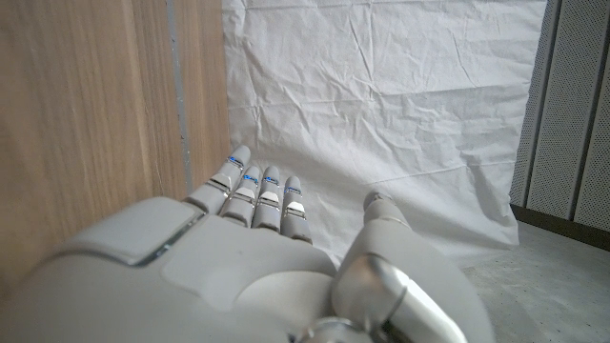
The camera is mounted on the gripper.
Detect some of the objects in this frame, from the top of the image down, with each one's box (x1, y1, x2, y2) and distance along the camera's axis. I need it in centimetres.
- white cloth: [223, 0, 545, 266], 56.5 cm
- wooden panel: [173, 0, 231, 189], 33.7 cm

